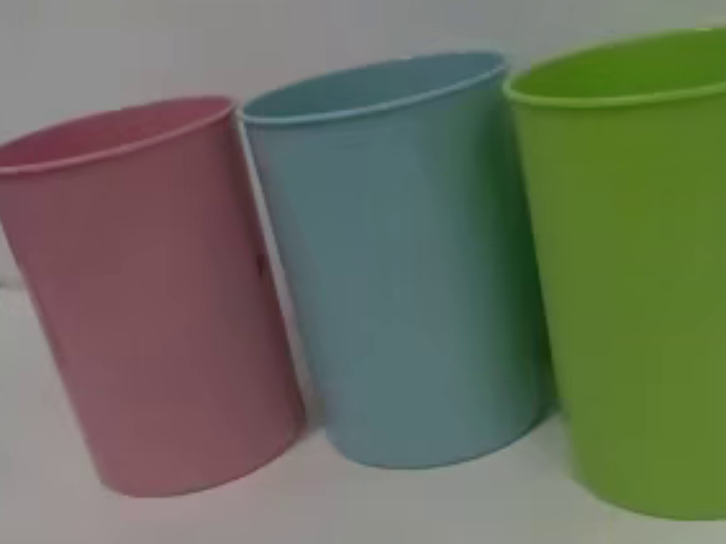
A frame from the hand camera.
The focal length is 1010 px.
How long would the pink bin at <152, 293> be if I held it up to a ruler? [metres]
0.273 metres end to end.

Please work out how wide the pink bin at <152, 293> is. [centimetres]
14.4 centimetres, roughly.

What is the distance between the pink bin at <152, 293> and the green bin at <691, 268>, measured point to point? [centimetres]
About 31.3 centimetres, straight-line.

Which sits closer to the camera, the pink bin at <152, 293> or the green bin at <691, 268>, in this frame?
The green bin is the nearer one.

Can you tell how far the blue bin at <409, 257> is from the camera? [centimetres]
It's about 54.0 centimetres away.

